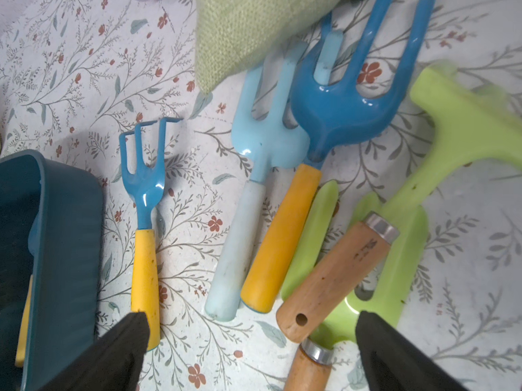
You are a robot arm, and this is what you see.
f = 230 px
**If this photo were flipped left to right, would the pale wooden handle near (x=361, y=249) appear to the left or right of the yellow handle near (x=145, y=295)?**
Left

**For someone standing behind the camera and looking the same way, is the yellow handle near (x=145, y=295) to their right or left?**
Left

